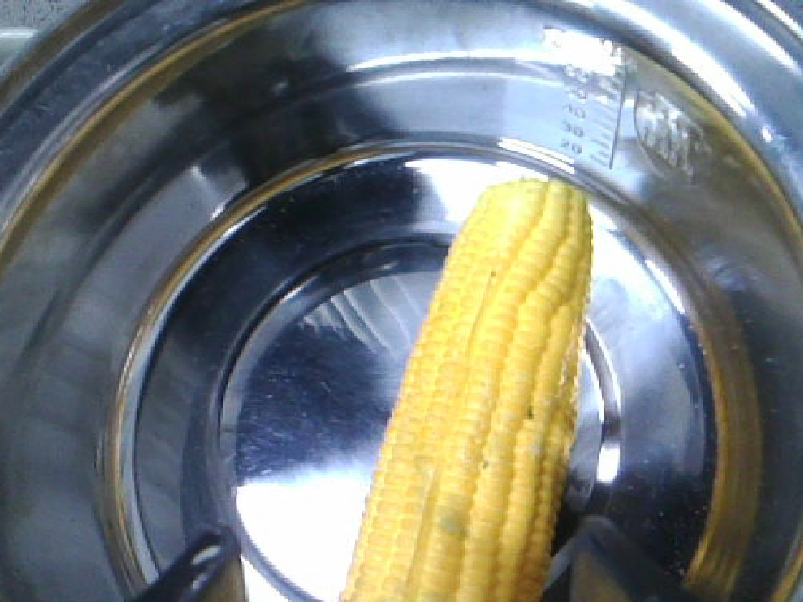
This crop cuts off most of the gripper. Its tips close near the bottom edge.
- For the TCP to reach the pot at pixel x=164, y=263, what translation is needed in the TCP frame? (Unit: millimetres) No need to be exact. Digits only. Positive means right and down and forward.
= -75, -13, 149
